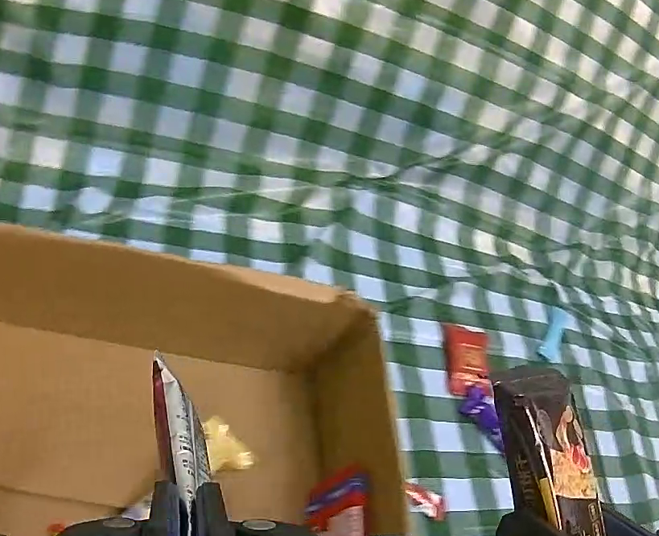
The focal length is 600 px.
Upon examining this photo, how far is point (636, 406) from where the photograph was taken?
0.689m

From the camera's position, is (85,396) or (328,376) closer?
(85,396)

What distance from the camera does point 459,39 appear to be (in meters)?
0.646

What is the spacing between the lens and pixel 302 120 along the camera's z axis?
2.127 feet

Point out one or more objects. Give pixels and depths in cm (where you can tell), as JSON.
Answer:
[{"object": "yellow snack", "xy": [231, 445], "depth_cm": 40.7}, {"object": "small red sweet", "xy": [426, 501], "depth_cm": 48.3}, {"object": "thin silver snack packet", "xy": [179, 433]}, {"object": "red-and-white packet", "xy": [339, 509], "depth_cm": 36.6}, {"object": "open cardboard box", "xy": [62, 288], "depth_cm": 38.7}]

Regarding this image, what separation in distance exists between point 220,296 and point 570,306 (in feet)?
1.731

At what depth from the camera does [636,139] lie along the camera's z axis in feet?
2.606

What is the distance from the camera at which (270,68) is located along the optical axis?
0.611 meters

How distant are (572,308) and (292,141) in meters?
0.419

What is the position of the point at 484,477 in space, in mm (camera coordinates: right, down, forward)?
(153, 188, 526)

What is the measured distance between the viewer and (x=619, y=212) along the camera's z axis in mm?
831

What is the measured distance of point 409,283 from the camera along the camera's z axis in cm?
65.2

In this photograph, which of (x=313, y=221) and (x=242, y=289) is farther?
(x=313, y=221)

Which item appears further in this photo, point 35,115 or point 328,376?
point 35,115

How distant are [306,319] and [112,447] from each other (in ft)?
0.542

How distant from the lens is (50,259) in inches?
14.41

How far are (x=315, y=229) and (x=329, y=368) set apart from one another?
0.218 m

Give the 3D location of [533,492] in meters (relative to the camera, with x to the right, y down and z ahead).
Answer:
(0.096, 0.096, 0.246)
